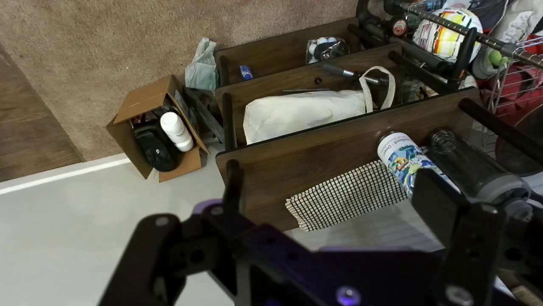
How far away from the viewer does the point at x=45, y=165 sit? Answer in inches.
43.6
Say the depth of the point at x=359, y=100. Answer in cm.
60.9
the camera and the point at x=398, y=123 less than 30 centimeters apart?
No.
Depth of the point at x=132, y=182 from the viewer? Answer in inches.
48.3
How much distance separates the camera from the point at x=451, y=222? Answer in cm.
12.9
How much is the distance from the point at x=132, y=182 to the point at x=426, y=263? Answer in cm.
128.5
